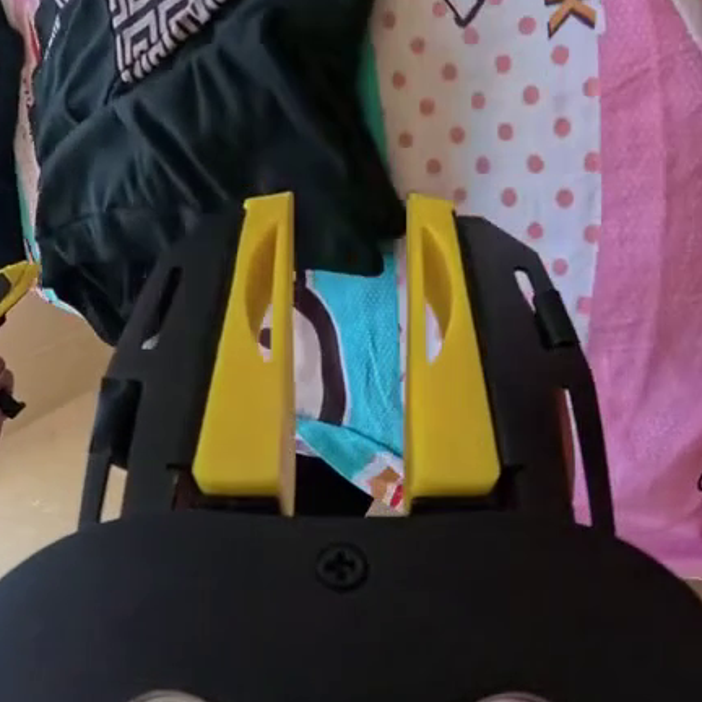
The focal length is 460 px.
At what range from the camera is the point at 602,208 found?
17.6cm

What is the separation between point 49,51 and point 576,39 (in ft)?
1.617

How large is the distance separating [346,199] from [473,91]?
8.8 cm

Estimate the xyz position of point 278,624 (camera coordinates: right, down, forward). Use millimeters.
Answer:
(-8, 32, 49)

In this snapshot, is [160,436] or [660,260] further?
[660,260]

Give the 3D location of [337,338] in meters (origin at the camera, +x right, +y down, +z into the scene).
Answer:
(-0.009, -0.008, 0.313)

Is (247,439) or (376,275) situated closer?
(247,439)

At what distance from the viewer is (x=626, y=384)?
0.202 meters

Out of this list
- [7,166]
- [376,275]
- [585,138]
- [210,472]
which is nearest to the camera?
[210,472]

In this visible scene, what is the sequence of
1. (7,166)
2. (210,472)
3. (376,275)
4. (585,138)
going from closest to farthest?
1. (210,472)
2. (585,138)
3. (376,275)
4. (7,166)

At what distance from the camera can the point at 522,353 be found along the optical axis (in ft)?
0.267

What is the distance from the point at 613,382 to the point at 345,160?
7.04 inches

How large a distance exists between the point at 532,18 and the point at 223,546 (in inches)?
8.40

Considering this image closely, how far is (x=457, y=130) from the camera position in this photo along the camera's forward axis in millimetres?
201

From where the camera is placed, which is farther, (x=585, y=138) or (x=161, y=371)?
(x=585, y=138)

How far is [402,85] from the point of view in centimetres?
20.5

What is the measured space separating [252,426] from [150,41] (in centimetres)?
31.3

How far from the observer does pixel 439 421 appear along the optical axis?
74 mm

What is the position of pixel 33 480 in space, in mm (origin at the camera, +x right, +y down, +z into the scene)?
(-1023, 491, 1309)

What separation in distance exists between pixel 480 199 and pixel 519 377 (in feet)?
0.523

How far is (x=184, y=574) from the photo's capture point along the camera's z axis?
5.2 centimetres

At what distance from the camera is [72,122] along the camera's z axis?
348 millimetres

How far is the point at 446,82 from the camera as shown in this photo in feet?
0.628
